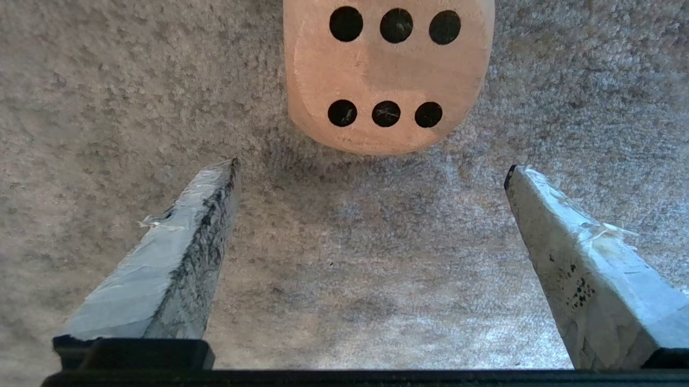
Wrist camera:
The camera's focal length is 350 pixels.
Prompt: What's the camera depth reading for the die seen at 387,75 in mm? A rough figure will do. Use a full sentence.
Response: Looking through the camera, the die seen at 387,75 is about 90 millimetres away.

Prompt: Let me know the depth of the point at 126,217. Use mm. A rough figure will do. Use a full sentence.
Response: The point at 126,217 appears at a camera distance of 173 millimetres.

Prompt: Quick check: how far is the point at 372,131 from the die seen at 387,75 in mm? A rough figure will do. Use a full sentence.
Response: The point at 372,131 and the die seen at 387,75 sit about 16 millimetres from each other.

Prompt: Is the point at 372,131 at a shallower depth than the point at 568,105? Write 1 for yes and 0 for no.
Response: 1

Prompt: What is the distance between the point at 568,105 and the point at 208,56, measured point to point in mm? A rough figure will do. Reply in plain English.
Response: Straight-line distance, the point at 568,105 to the point at 208,56: 158 millimetres.

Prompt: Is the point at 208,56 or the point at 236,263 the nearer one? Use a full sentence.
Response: Of the point at 208,56 and the point at 236,263, the camera is closer to the point at 208,56.

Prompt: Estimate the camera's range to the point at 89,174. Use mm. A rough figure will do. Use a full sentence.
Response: The distance between the lens and the point at 89,174 is 157 millimetres.

